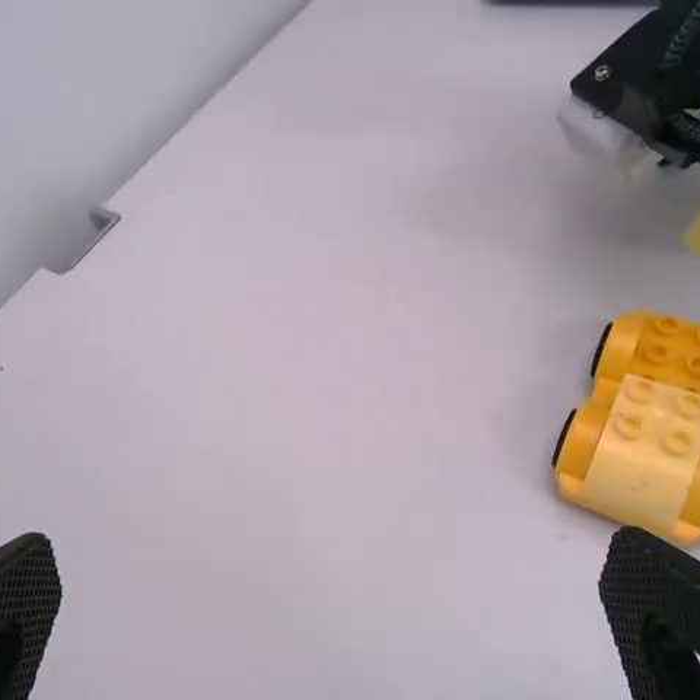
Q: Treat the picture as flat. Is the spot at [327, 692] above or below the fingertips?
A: below
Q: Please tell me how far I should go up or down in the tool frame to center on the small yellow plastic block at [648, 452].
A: down by 4.6 cm
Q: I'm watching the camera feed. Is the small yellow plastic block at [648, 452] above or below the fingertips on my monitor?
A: above
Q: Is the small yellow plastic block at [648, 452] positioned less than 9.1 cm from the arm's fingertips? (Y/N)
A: N
